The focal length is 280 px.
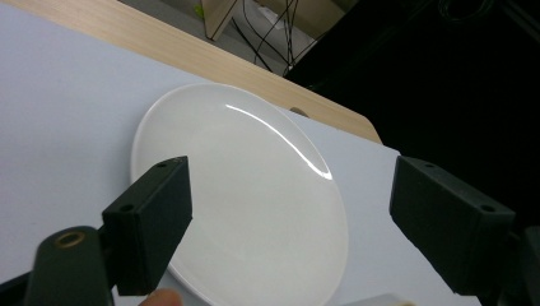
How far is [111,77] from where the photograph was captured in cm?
21.2

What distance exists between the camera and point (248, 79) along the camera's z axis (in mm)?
379

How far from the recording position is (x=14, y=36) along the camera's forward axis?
0.180 metres

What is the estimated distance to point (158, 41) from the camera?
0.307m

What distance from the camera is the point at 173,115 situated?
22.2 cm

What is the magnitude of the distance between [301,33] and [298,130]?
149.4 cm

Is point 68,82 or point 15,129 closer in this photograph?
point 15,129

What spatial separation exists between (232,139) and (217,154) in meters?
0.028

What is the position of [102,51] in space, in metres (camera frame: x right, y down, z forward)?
(-0.133, -0.081, 0.219)

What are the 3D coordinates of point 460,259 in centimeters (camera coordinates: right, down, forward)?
(4.9, 2.7, 7.0)

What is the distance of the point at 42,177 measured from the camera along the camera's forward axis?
148 millimetres

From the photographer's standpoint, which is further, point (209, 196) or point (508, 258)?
point (209, 196)

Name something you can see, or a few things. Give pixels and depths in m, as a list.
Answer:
- plate [255, 191]: 0.242 m

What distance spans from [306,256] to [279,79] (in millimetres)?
281

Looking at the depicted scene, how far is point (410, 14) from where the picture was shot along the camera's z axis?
110.8cm

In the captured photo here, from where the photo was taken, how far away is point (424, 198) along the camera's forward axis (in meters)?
0.085

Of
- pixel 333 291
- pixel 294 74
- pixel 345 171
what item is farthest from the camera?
pixel 294 74

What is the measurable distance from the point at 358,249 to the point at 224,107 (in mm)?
201
